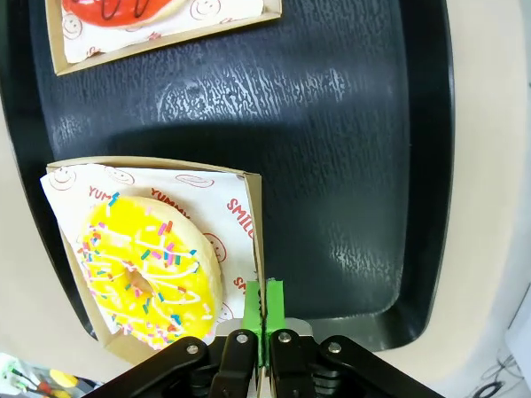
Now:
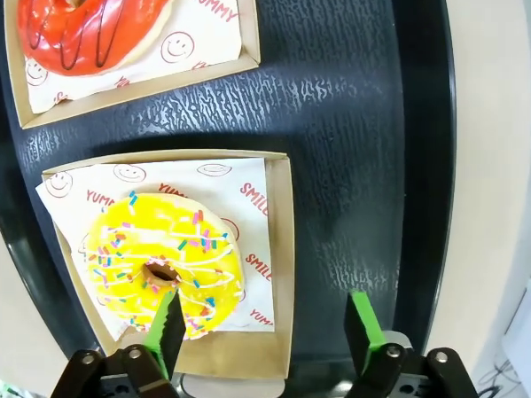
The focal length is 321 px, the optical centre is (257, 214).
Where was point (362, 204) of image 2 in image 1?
[370, 152]
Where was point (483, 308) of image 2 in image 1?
[488, 268]
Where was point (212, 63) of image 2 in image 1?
[237, 18]
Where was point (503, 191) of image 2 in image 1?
[502, 149]
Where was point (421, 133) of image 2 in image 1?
[423, 86]
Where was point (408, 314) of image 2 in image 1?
[416, 265]
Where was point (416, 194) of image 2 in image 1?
[420, 144]
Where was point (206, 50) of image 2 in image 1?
[231, 9]
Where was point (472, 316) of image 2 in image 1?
[477, 276]
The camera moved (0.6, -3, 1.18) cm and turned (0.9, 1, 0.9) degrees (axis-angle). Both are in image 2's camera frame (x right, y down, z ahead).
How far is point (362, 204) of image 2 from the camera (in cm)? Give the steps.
Same point in image 1: (370, 152)
Lens distortion: too large to triangulate
Depth ≈ 17.7 cm
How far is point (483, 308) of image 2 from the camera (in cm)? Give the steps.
Same point in image 1: (488, 268)
Lens distortion: too large to triangulate
Depth ≈ 20.5 cm
